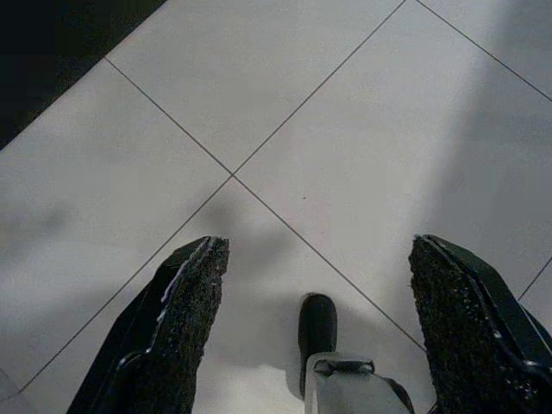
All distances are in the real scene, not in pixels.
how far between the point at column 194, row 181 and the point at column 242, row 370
37.6 cm

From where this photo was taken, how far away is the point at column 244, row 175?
73.0 cm

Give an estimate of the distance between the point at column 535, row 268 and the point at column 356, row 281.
35.6 cm

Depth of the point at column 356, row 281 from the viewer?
67.9 cm

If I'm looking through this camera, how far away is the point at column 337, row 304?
67.2 cm

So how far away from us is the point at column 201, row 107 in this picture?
72.4 cm

